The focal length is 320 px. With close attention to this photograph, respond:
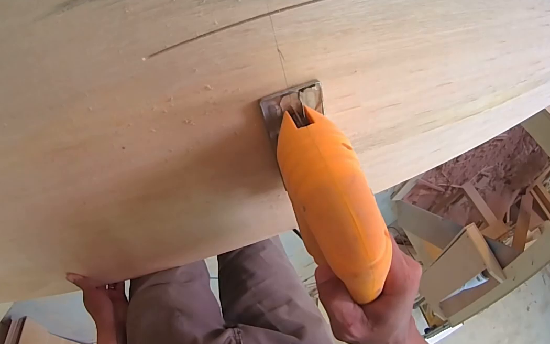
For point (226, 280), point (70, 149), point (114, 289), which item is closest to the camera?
point (70, 149)

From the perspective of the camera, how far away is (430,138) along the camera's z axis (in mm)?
452

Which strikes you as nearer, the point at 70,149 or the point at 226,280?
the point at 70,149

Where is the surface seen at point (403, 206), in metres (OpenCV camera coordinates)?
(0.721, 0.202, 1.713)

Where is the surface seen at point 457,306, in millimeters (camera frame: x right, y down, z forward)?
(896, 678, 1307)

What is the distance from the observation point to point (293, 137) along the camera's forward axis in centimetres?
27.5

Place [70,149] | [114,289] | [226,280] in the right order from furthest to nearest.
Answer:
[226,280] > [114,289] > [70,149]

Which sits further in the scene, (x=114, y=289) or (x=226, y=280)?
(x=226, y=280)

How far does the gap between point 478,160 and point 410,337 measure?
2.01 meters

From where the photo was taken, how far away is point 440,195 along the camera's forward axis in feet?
6.64

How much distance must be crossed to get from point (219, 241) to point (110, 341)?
0.857 ft

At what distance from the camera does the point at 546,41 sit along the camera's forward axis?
14.12 inches

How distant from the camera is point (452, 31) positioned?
295 mm

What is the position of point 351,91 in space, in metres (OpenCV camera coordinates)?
(0.082, -0.084, 0.327)

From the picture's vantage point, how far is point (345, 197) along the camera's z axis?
0.22 metres

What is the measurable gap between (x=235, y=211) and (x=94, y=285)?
1.053 ft

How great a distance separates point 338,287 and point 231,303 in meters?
0.39

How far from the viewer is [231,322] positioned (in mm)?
549

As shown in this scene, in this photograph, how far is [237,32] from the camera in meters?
0.24

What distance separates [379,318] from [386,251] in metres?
0.07

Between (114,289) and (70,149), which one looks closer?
(70,149)

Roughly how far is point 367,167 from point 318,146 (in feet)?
0.72

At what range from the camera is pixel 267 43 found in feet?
0.85
